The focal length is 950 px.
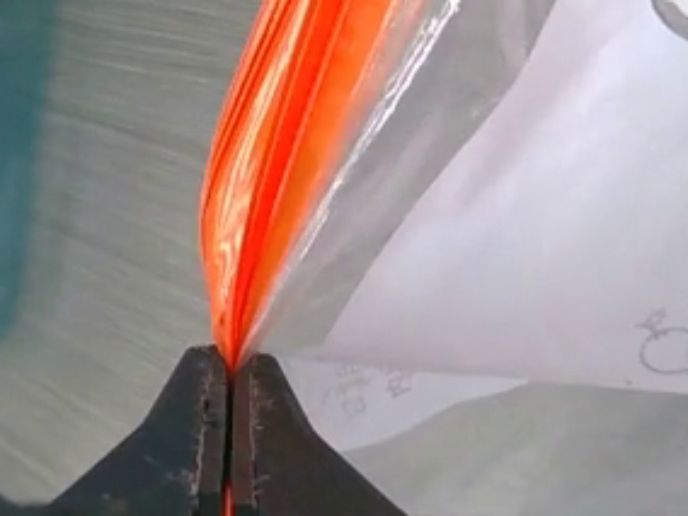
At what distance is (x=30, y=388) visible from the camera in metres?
0.535

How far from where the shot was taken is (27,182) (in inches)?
21.52

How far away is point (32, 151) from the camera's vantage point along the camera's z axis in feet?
1.793

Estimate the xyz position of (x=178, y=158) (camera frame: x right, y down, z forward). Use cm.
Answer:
(-8.5, -5.1, 47.9)

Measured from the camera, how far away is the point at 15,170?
541mm

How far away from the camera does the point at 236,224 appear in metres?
0.132

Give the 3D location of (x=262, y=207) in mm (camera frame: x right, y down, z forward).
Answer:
(-11, -7, 130)

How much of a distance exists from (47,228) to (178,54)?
13.3 centimetres

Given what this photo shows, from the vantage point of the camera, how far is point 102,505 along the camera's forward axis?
8.1cm

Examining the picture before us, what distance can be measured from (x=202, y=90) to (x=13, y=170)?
142 millimetres

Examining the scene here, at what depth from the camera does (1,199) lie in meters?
0.536

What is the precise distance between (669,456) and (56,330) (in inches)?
13.11

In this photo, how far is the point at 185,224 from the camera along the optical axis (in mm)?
474

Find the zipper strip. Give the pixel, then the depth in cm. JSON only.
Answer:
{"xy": [311, 66], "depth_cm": 12.8}
